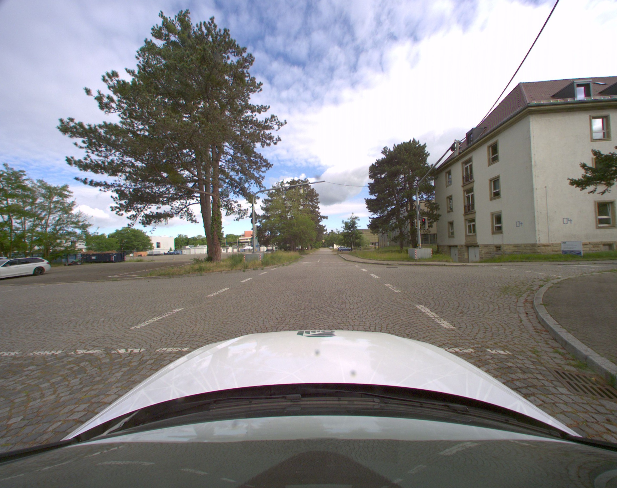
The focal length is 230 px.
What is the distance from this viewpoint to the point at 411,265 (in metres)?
16.9

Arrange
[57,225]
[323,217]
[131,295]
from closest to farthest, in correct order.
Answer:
1. [131,295]
2. [57,225]
3. [323,217]

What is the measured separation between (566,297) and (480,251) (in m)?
23.4

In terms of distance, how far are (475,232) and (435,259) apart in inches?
593

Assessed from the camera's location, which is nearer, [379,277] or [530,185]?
[379,277]

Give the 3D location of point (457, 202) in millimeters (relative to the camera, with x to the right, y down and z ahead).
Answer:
(18690, -5140, 29743)

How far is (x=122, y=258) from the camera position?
38549 millimetres

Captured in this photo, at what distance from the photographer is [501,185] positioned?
2225cm

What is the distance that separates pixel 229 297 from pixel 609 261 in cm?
2194

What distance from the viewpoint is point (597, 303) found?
16.8 ft

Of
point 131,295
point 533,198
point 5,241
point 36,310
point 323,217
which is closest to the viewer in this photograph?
point 36,310

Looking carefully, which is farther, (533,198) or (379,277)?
(533,198)

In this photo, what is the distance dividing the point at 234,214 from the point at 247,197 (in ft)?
15.6

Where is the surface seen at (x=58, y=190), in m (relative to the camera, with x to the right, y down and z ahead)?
(-30.31, -6.18, 27.55)

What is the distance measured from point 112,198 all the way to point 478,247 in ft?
117

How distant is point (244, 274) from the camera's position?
549 inches

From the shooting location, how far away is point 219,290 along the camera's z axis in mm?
8884

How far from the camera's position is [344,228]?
47.0 metres

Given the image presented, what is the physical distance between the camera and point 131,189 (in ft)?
50.9

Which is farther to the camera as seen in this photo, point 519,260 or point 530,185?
point 530,185

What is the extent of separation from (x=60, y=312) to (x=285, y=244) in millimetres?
48069

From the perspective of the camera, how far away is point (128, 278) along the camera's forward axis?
13.8 m

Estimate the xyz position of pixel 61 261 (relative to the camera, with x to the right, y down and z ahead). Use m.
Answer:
(-31.94, 2.36, 29.35)
